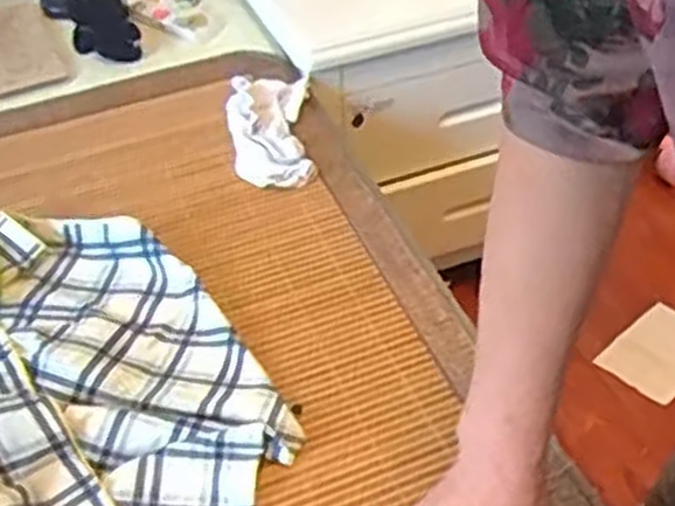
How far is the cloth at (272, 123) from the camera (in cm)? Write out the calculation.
Edges: (265, 78), (265, 188)
Physical span: about 12.7 cm
Span in the image = 188 - 78 = 110 px
Focal length: about 870 px
Distance from the camera = focal length * physical span / span in the image = 870 * 12.7 / 110 = 100.4 cm
